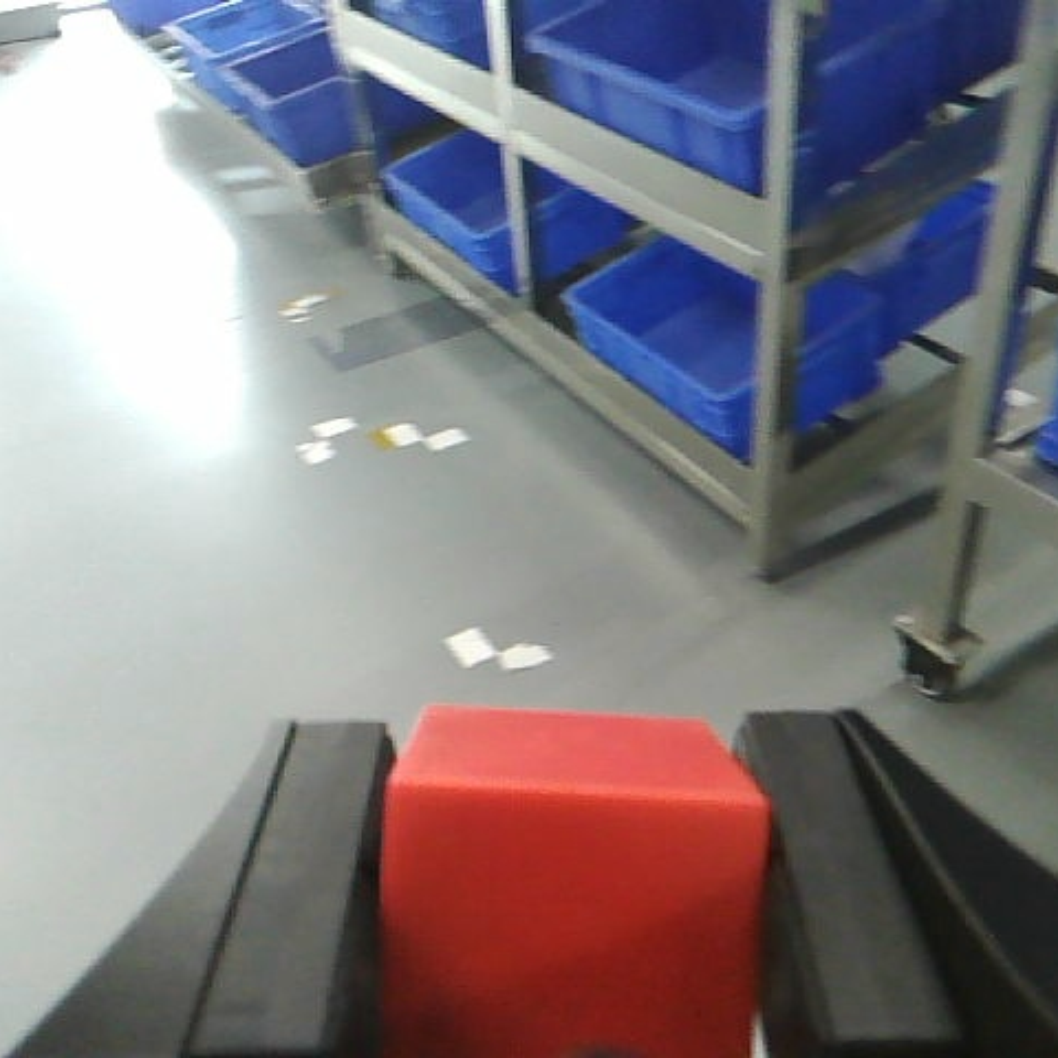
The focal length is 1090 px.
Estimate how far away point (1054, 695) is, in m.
1.42
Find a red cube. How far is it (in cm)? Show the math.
Location: (576, 854)
Edges: (382, 882), (761, 882)
Span in pixels = 761 - 382 = 379 px
Physical span ~ 3.2 cm
Distance from the camera = focal length * physical span / span in pixels = 1090 * 3.2 / 379 = 9.2 cm
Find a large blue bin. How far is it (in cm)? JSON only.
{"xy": [450, 188], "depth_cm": 227.0}
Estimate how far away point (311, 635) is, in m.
1.57
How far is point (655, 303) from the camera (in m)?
1.86
